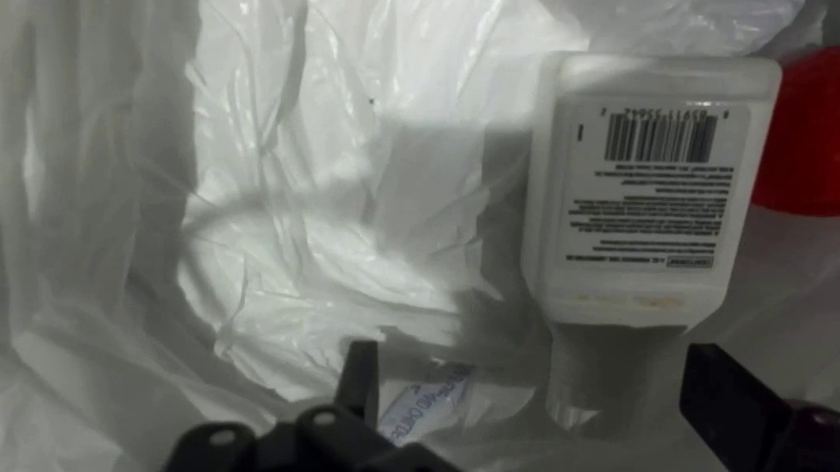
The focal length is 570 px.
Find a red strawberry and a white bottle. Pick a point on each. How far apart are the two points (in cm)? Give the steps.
Red strawberry: at (834, 141), depth ~ 14.2 cm
White bottle: at (640, 203), depth ~ 15.1 cm
Difference across the image ~ 4.8 cm
Depth difference = 15.1 - 14.2 = 0.9 cm
Distance = sqrt(difference across the image**2 + depth difference**2) = sqrt(4.8**2 + 0.9**2) = 4.9 cm
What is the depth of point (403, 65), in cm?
16.6
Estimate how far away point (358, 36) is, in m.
0.163
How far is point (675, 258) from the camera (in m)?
0.157
